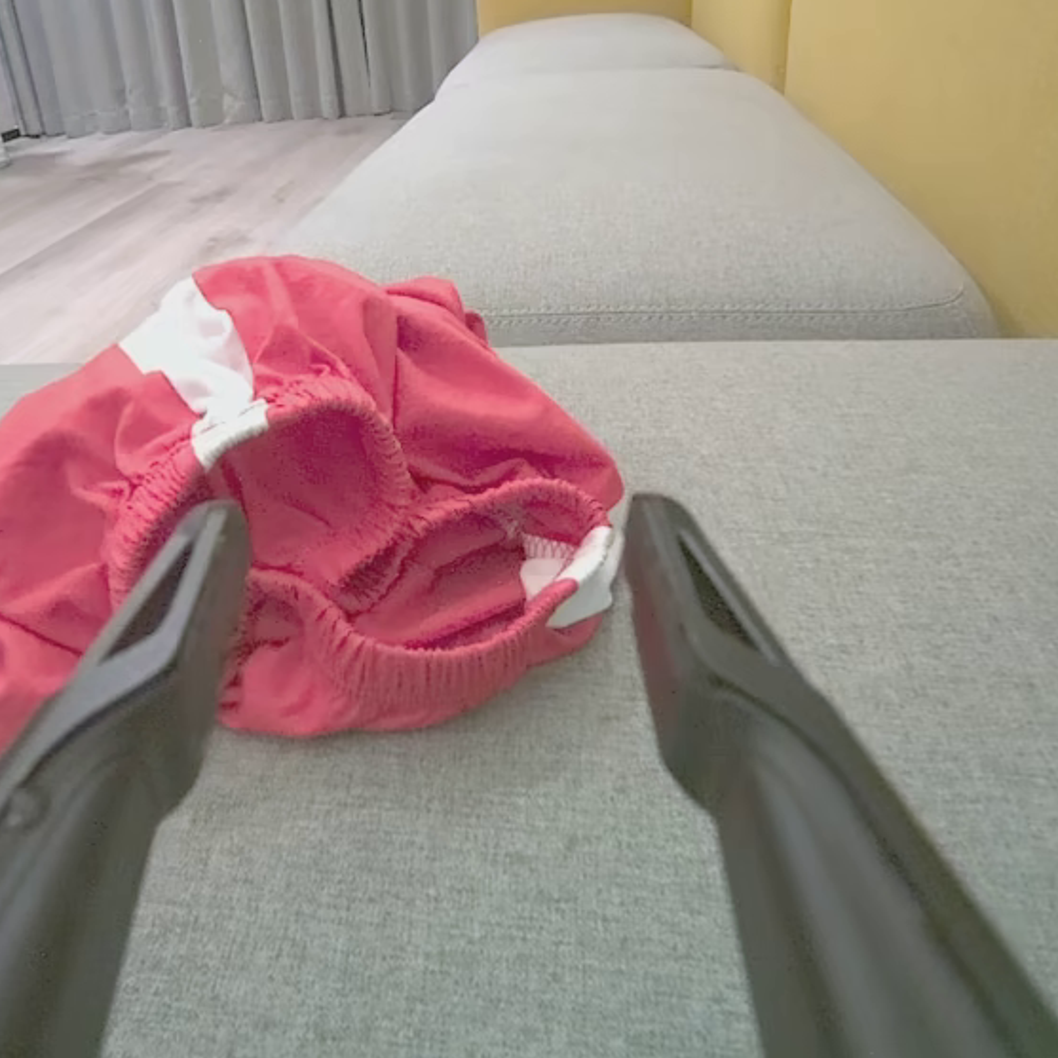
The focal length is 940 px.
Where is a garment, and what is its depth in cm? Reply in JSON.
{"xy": [314, 399], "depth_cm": 22.6}
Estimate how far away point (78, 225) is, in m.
2.454
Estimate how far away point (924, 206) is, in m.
0.846
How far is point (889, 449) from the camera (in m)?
0.336
